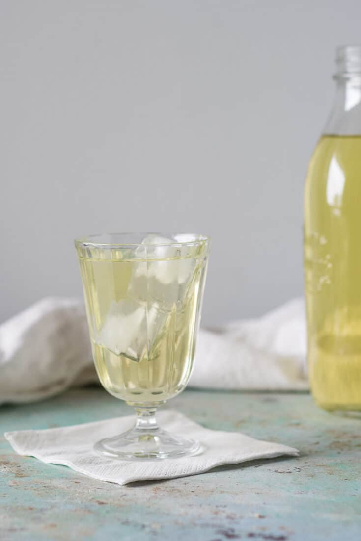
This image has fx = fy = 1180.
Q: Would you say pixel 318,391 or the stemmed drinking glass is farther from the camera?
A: pixel 318,391
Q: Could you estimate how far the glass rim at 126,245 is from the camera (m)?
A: 0.691
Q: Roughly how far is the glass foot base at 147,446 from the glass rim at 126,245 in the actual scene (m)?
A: 0.127
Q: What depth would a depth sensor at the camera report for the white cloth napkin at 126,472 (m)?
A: 0.680
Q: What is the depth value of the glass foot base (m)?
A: 0.722
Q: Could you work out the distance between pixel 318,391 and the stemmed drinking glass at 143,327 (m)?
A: 0.194
